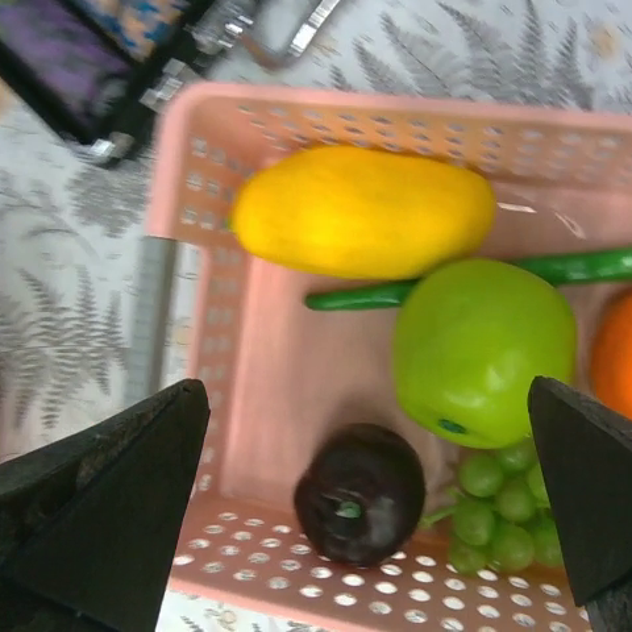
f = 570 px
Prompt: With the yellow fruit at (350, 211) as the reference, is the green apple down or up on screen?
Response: Down.

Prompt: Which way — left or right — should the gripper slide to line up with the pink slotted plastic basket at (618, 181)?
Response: Right.

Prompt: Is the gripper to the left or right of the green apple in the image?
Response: Left.

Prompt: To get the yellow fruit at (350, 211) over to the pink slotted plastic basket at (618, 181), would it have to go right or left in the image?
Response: Right.

